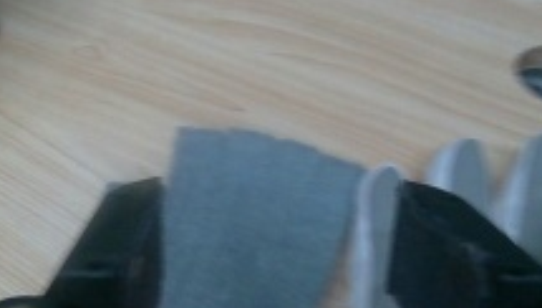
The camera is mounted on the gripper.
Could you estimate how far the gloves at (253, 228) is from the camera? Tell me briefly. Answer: Measured from the camera, the gloves at (253, 228) is 9 in away.
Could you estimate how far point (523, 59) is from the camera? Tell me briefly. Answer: Measured from the camera, point (523, 59) is 13 in away.
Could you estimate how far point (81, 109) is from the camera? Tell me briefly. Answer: Measured from the camera, point (81, 109) is 11 in away.
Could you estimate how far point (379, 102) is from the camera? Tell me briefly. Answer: Measured from the camera, point (379, 102) is 12 in away.
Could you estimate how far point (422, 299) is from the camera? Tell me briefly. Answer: Measured from the camera, point (422, 299) is 4 in away.
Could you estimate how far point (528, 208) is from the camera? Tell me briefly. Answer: Measured from the camera, point (528, 208) is 9 in away.
